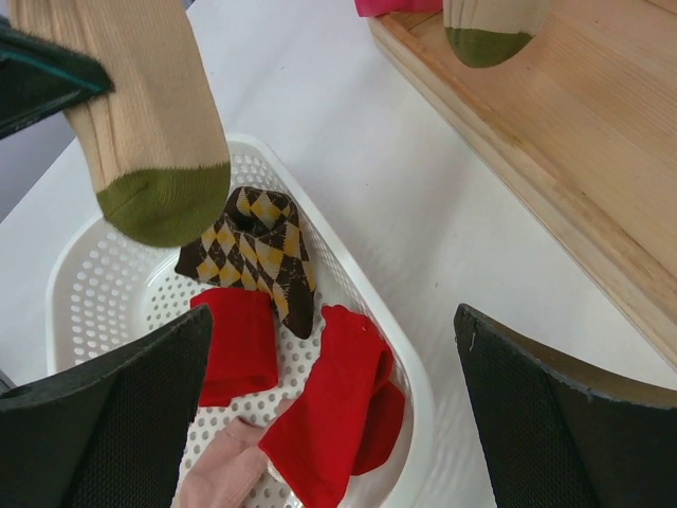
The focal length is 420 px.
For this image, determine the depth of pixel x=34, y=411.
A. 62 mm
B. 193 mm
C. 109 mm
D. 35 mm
A

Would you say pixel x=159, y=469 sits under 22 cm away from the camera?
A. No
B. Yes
B

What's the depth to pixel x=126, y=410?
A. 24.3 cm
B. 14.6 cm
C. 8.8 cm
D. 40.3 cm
C

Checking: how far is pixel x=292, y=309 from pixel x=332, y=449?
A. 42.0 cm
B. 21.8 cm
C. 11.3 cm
C

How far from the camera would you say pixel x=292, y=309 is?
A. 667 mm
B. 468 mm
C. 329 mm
C

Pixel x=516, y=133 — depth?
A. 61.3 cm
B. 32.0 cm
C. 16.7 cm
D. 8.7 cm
B

